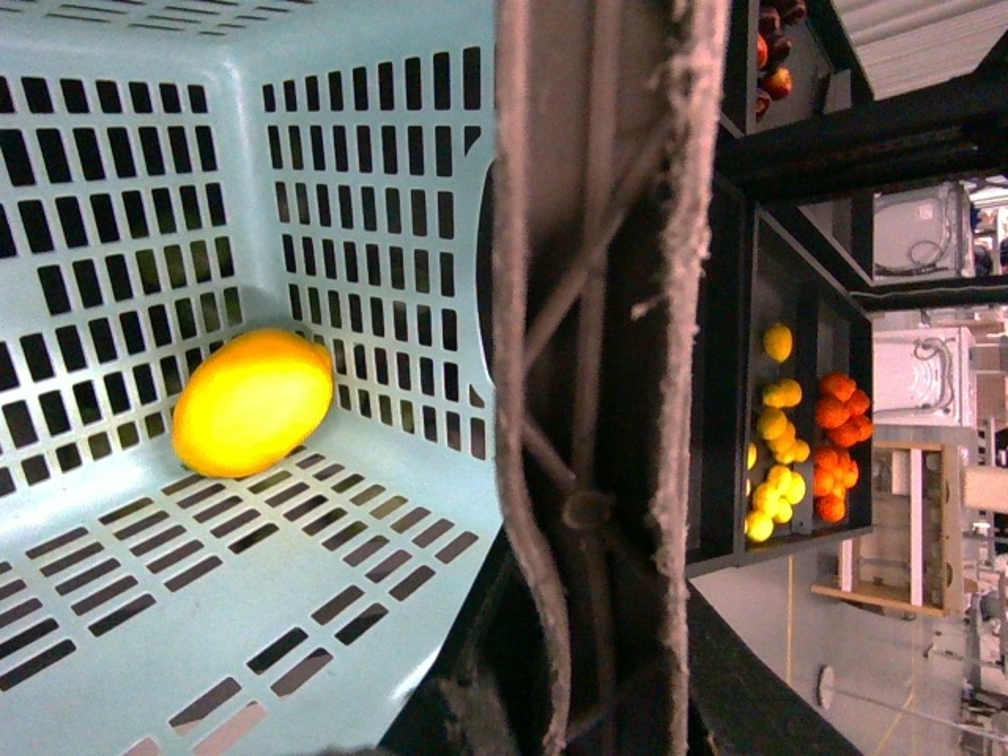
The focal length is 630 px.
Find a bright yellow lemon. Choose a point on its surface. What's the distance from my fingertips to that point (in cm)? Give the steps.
Where the fingertips would meet: pixel (567, 500), depth ≈ 10.2 cm
Bright yellow lemon: pixel (251, 400), depth ≈ 14.8 cm
Forward = object depth - fingertip depth = 14.8 - 10.2 = 4.6 cm
Right of the fingertips ≈ -7.0 cm
Down from the fingertips ≈ -1.5 cm
Distance = √(forward² + right² + down²) = √(4.6² + (-7.0)² + (-1.5)²) = 8.5 cm
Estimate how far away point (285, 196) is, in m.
0.156
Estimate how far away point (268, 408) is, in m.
0.151
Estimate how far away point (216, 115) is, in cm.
15.0
